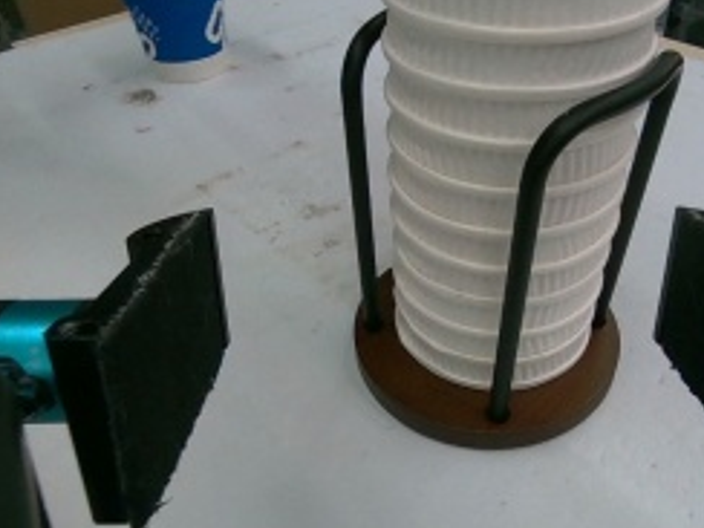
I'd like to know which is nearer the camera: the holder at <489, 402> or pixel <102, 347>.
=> Pixel <102, 347>
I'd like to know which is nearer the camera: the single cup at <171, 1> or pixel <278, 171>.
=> Pixel <278, 171>
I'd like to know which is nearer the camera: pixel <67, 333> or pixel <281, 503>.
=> Pixel <67, 333>
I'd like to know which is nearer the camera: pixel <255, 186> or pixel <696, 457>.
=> Pixel <696, 457>
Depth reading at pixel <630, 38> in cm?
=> 15.3 cm
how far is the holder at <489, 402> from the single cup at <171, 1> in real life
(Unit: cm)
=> 37.2 cm
